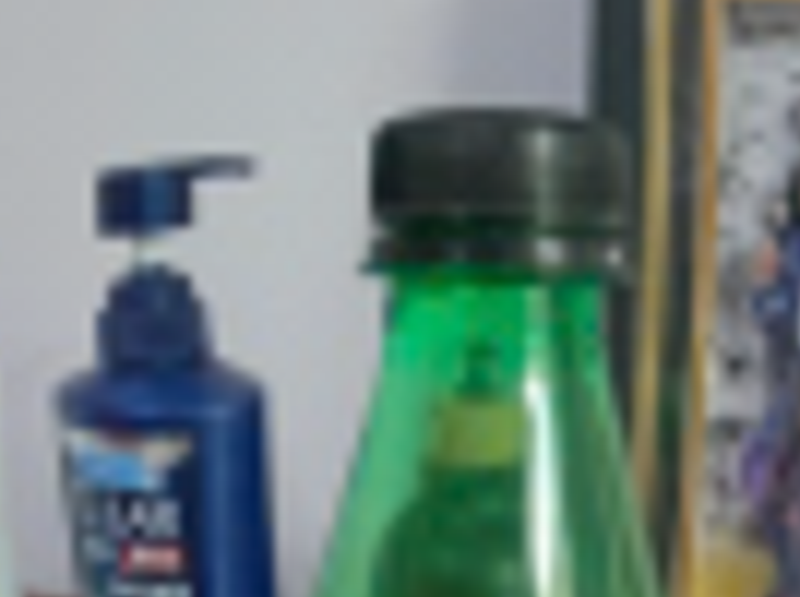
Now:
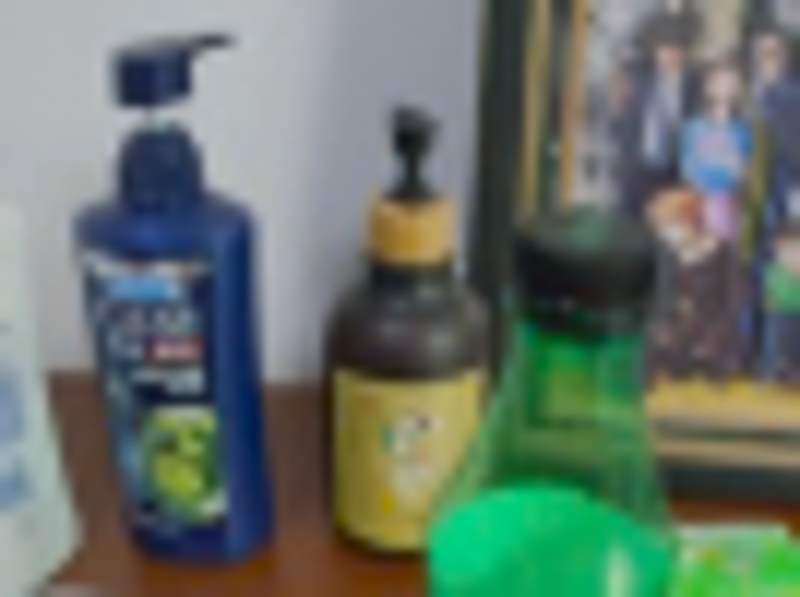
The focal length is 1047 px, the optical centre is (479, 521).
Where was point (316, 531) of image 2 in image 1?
out of view
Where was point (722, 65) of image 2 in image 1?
out of view
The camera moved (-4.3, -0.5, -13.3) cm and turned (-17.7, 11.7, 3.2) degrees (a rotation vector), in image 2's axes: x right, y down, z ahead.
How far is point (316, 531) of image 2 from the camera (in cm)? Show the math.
Match in image 1: out of view, so can't triangulate
Estimated depth: about 52.3 cm
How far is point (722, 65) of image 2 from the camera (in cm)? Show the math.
Match in image 1: out of view, so can't triangulate
Estimated depth: about 45.9 cm
